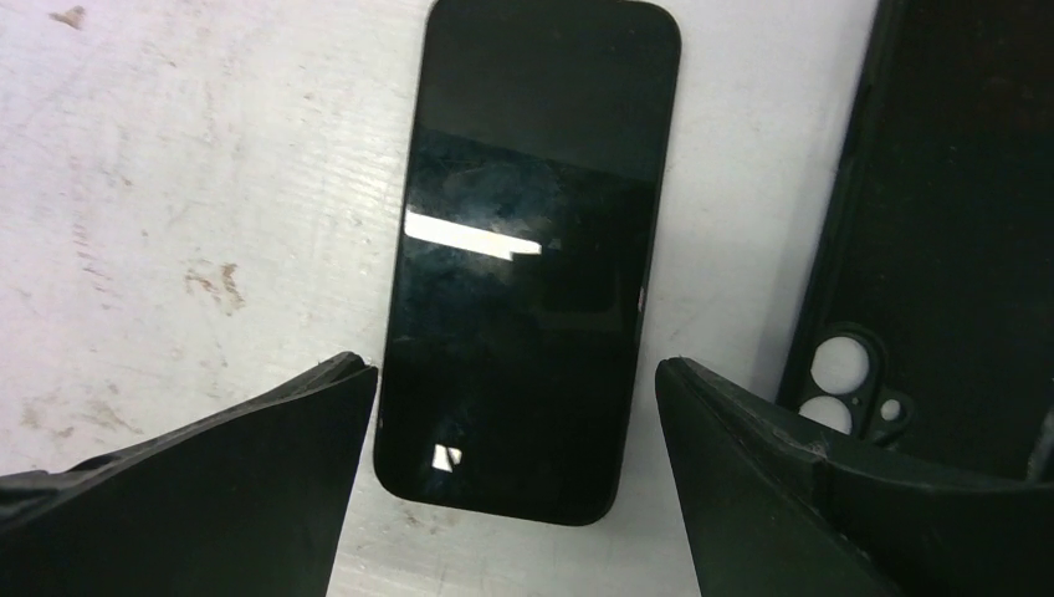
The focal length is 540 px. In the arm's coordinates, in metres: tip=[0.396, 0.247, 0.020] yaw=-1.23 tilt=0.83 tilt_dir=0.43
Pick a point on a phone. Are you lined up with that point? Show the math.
Phone: at (551, 74)
Where the gripper would land if it went straight down: (515, 359)
Error right in the picture ~ 0.010 m
Error up in the picture ~ 0.080 m
Picture right, in the arm's axes = (cos(yaw), sin(yaw)) = (cos(-1.23), sin(-1.23)) = (0.334, -0.942)
Picture up, in the arm's axes = (-sin(yaw), cos(yaw)) = (0.942, 0.334)
Move = error right * picture right + error up * picture up = 0.010 * (0.334, -0.942) + 0.080 * (0.942, 0.334) = (0.079, 0.017) m
Goal = tip + move = (0.396, 0.247) + (0.079, 0.017) = (0.475, 0.264) m
Distance to move = sqrt(0.079**2 + 0.017**2) = 0.081 m
Lined up (within 0.02 m)? 0.081 >= 0.02, so no
